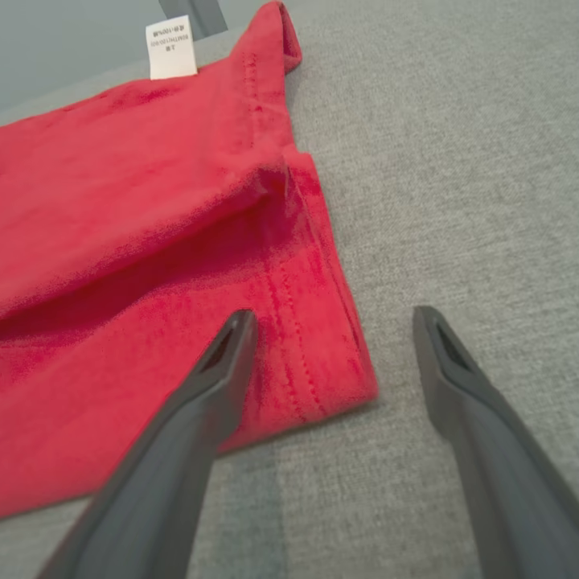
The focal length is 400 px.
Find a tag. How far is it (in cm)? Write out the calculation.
Position in the image: (171, 47)
Opposite edges: (147, 49), (193, 44)
Apparent span = √((193 − 147)² + (49 − 44)²) = 46 px
Physical span ≈ 2.6 cm
Depth = focal length × physical span ÷ apparent span = 400 × 2.6 ÷ 46 = 22.6 cm
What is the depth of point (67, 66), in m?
0.566
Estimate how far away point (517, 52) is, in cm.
16.8
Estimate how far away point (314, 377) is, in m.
0.097
